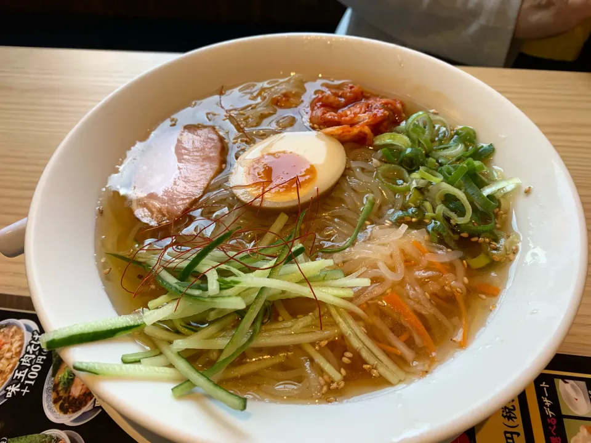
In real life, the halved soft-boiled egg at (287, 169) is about 5 centimeters long.
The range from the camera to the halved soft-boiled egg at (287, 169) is 24 centimeters.
